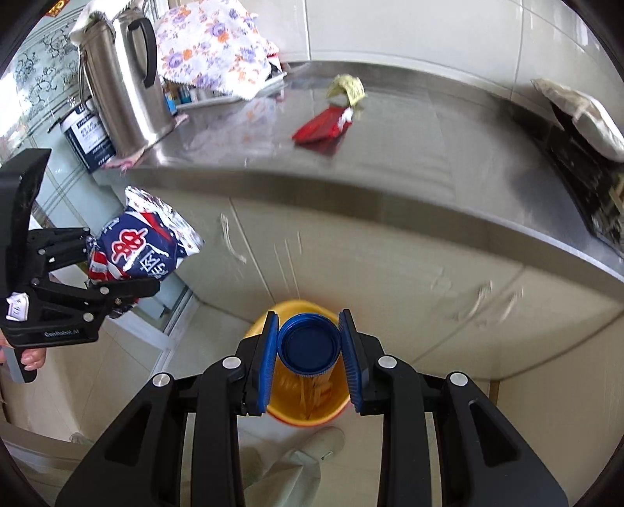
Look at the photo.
How long would a straight line from the surface at (x=289, y=311) to the worktop at (x=410, y=156) be? Answer in a sentence.
Answer: The vector from the surface at (x=289, y=311) to the worktop at (x=410, y=156) has a length of 35.6 cm.
I'd like to know which is nearer the camera: the surface at (x=347, y=101) or the worktop at (x=410, y=156). Answer in a sentence.
Answer: In the comparison between the surface at (x=347, y=101) and the worktop at (x=410, y=156), the closer to the camera is the worktop at (x=410, y=156).
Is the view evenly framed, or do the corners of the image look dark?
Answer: The corners look dark, with black curved edges around the view.
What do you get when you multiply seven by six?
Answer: Seven multiplied by six is forty-two.
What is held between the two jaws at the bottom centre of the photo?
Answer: An object with a round blue top
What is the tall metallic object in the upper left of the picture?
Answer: It is a stainless steel jug or kettle with a black handle.
